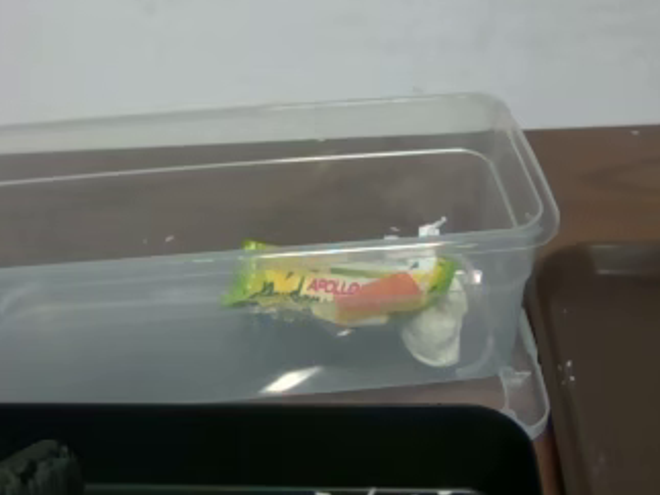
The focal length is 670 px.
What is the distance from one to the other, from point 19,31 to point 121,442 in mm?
423

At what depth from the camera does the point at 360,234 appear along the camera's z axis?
42.3cm

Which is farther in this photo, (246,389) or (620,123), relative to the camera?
(620,123)

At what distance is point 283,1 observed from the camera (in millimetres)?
542

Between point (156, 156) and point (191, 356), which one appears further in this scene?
point (156, 156)

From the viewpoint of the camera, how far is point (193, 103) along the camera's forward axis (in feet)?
1.950

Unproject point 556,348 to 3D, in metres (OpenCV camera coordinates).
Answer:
(0.121, 0.054, 0.345)

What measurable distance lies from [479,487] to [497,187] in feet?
0.500

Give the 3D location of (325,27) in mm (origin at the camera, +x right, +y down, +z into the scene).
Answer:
(-2, -182, 550)

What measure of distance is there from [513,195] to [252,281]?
13.1cm

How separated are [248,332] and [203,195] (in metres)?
0.126

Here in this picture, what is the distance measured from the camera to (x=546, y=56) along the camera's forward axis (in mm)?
547

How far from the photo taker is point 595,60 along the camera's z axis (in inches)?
21.50

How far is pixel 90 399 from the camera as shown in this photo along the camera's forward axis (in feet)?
1.121

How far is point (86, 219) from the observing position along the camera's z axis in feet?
1.341

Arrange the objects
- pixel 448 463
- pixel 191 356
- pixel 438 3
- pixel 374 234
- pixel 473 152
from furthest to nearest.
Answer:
pixel 438 3
pixel 374 234
pixel 473 152
pixel 191 356
pixel 448 463

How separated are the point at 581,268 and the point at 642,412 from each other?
0.113m

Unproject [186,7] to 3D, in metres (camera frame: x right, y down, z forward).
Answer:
(-0.116, -0.197, 0.552)

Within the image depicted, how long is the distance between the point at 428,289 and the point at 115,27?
0.404 m

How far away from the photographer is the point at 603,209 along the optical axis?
0.465 meters

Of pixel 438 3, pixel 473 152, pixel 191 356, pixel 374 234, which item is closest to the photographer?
pixel 191 356

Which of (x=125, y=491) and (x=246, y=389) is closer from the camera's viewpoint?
(x=125, y=491)

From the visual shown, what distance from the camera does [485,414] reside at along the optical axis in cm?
26.1
